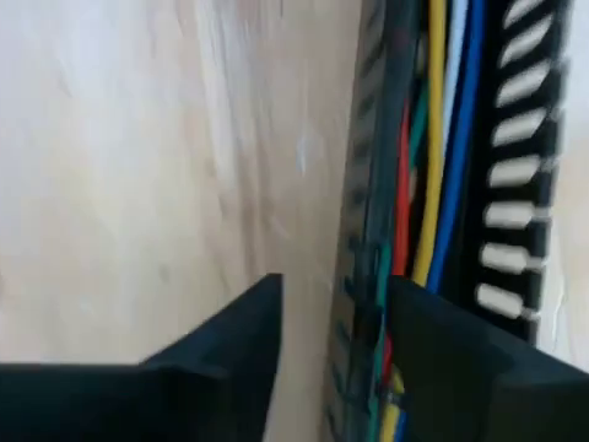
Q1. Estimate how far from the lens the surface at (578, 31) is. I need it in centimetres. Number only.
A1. 15.6

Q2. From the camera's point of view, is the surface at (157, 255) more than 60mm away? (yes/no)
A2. yes

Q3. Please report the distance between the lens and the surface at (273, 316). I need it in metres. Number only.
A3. 0.085

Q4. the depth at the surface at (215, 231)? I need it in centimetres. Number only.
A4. 14.2

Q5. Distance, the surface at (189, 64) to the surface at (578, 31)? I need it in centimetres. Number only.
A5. 15.2

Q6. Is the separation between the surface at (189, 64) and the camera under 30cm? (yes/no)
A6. yes

